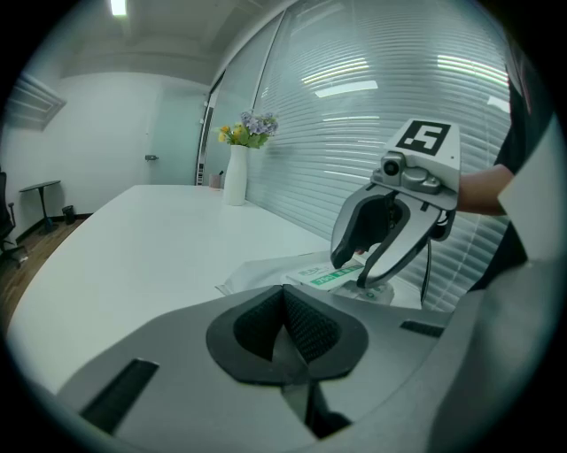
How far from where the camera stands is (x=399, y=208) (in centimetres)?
11.1

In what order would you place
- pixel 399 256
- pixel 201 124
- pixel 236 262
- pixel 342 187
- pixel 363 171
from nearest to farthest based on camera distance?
pixel 399 256 → pixel 236 262 → pixel 363 171 → pixel 342 187 → pixel 201 124

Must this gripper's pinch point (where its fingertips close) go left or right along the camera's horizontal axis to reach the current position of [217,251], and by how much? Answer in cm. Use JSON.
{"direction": "left", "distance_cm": 12.1}

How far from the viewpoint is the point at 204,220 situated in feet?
1.070

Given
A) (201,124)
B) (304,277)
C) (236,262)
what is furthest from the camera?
(201,124)

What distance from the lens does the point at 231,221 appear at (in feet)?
1.181

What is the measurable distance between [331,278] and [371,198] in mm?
100

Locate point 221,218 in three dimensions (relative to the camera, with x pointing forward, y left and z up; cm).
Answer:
(36.2, 17.4, 1.7)

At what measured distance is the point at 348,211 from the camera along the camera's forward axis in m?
0.143

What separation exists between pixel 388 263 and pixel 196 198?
647 mm

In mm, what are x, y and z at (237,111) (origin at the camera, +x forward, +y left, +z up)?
(791, 328, 841)

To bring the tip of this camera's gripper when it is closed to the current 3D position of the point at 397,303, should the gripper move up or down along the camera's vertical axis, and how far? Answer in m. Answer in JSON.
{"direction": "down", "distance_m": 0.074}

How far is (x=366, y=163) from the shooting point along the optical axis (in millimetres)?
299

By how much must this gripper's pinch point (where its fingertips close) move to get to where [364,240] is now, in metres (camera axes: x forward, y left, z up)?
(0.052, -0.102, 0.033)

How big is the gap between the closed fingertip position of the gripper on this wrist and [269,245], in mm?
173

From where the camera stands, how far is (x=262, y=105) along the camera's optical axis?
0.581m

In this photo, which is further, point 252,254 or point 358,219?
point 252,254

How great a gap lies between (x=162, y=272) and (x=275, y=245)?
0.208 meters

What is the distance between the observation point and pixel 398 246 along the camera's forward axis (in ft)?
0.284

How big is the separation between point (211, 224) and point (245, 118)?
1.280ft

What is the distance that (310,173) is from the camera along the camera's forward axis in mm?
430

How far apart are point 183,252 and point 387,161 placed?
0.308m

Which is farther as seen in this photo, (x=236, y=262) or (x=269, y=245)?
(x=269, y=245)

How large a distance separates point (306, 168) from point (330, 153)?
0.101 meters

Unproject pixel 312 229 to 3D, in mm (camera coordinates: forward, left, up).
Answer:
(443, -101, -16)

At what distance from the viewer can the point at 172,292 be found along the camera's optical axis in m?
0.119

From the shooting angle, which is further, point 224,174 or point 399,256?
point 224,174
